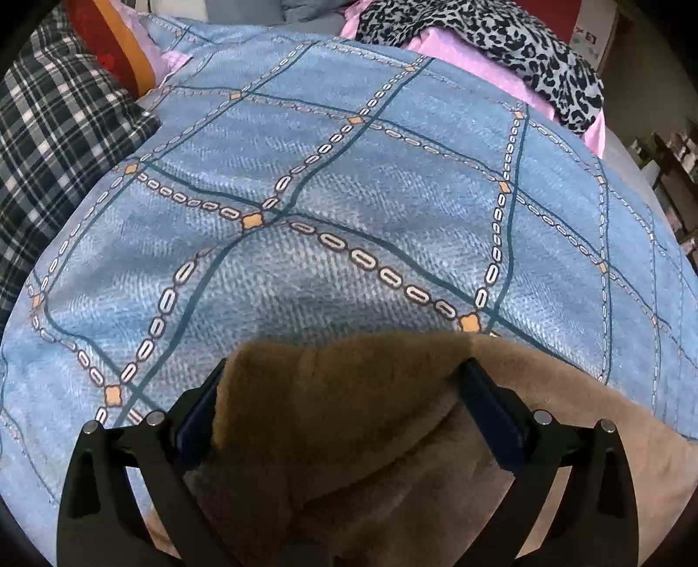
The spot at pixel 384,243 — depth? Around 5.4 inches.
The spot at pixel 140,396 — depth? Around 3.5 inches.
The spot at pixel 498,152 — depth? Around 7.6 inches.
